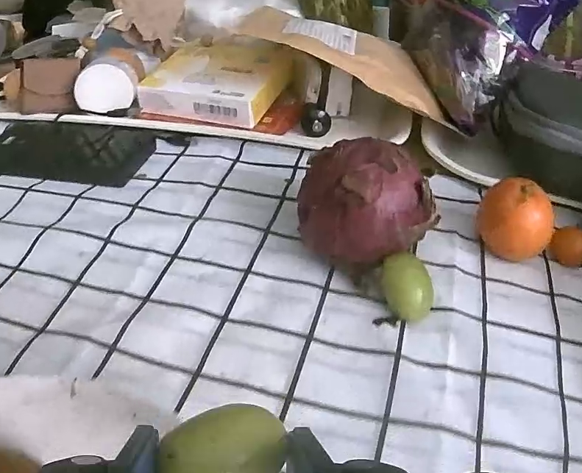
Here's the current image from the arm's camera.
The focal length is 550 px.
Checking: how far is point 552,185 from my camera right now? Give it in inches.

The estimated depth of point 552,185 from the camera is 14 in.

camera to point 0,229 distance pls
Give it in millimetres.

The depth of point 0,229 is 347 mm.

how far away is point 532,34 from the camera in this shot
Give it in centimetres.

Seen from the camera, point 532,34 lies at a depth of 41 cm.

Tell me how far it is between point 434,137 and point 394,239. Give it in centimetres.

The estimated distance from point 394,239 to point 434,137 is 18 cm.

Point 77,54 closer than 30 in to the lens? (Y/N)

Y

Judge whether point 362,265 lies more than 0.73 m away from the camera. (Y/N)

N

